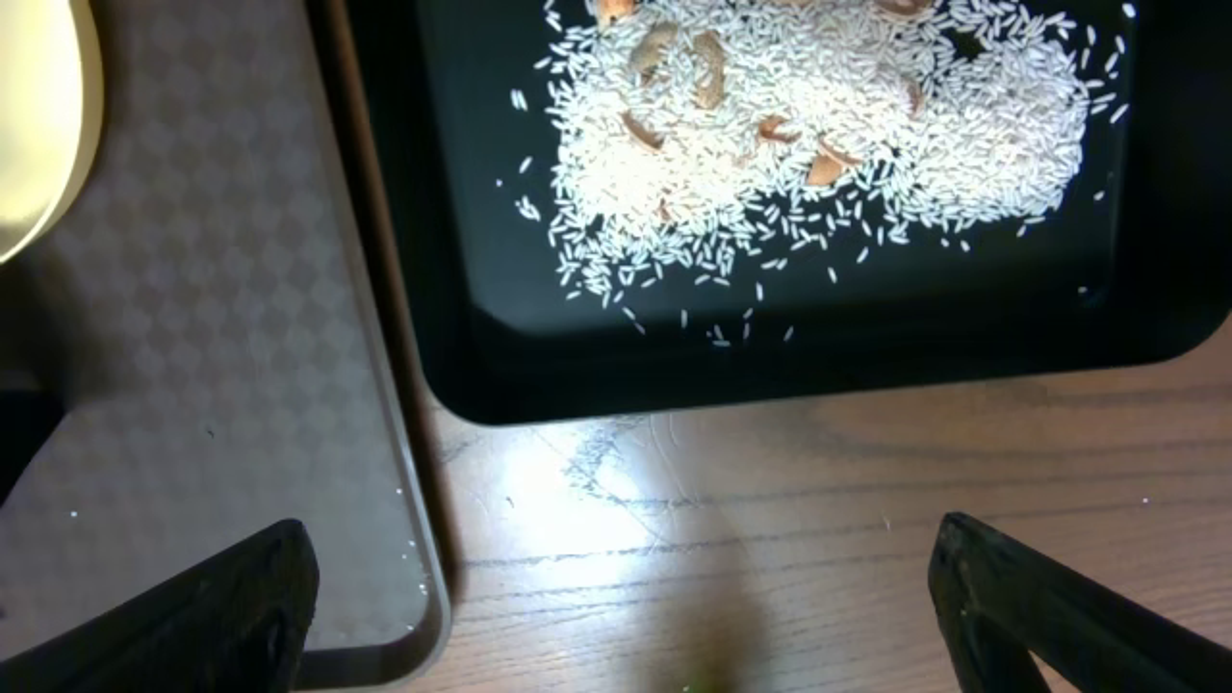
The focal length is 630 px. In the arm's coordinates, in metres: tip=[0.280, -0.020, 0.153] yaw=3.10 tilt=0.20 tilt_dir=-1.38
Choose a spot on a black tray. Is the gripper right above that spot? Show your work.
Black tray: pixel (934, 316)
Spot straight below the gripper: (631, 335)
Gap right in the picture ≈ 0.120 m
Gap up in the picture ≈ 0.010 m
Picture right, in the arm's axes = (cos(yaw), sin(yaw)) = (cos(3.10), sin(3.10)) = (-0.999, 0.042)
Picture up, in the arm's axes = (-sin(yaw), cos(yaw)) = (-0.042, -0.999)
Move = gap right × picture right + gap up × picture up = 0.120 × (-0.999, 0.042) + 0.010 × (-0.042, -0.999) = (-0.120, -0.005) m
New position = tip + move = (0.280, -0.020) + (-0.120, -0.005) = (0.160, -0.025) m
Length of the move = √((-0.120)² + (-0.005)²) = 0.120 m
Lined up (within 0.02 m)? 0.120 ≥ 0.02, so no
